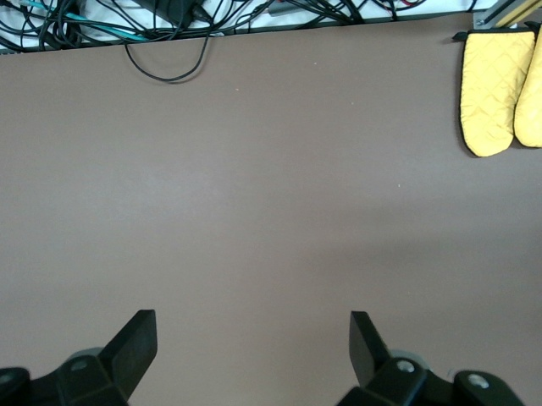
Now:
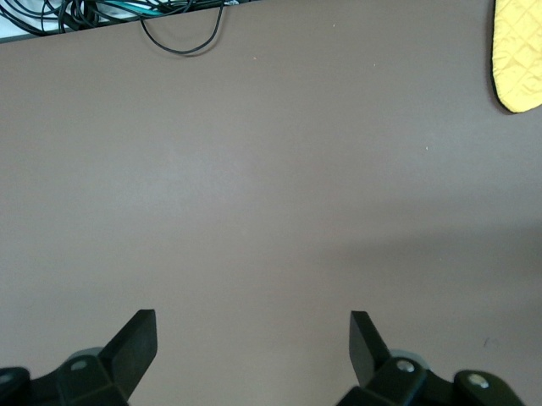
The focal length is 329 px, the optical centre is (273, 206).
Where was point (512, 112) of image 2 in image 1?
[477, 155]
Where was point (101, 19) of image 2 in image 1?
[84, 40]
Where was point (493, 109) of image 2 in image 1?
[460, 152]
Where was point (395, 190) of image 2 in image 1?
[368, 225]
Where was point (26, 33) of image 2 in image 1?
[4, 48]
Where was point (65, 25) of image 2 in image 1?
[46, 44]
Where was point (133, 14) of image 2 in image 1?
[117, 38]
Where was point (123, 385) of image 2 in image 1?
on the gripper
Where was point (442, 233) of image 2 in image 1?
[411, 268]
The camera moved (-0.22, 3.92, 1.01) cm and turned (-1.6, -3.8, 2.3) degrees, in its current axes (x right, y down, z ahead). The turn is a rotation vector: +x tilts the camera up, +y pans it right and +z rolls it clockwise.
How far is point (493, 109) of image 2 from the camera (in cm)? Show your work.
Match in image 1: (460, 152)
Lens distortion: small
Corrected for the turn = (460, 152) rotated by (1.6, 3.8, -2.3) degrees = (489, 132)
Parallax in y = 132 − 109 = 23 px
Pixels from centre = 132 − 206 = -74 px
Depth = (focal length × move down − pixels from centre × move ahead) ÷ parallax = (329 × 3.92 − (-74) × 1.01) ÷ 23 = (1289.68 − (-74.74)) ÷ 23 = 1364.42 ÷ 23 = 59.3 cm
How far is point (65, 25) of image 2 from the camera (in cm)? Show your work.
Match in image 1: (46, 44)
Lens distortion: small
Corrected for the turn = (46, 44) rotated by (1.6, 3.8, -2.3) degrees = (68, 48)
Parallax in y = 48 − 25 = 23 px
Pixels from centre = 48 − 206 = -158 px
Depth = (focal length × move down − pixels from centre × move ahead) ÷ parallax = (329 × 3.92 − (-158) × 1.01) ÷ 23 = (1289.68 − (-159.58)) ÷ 23 = 1449.26 ÷ 23 = 63.0 cm
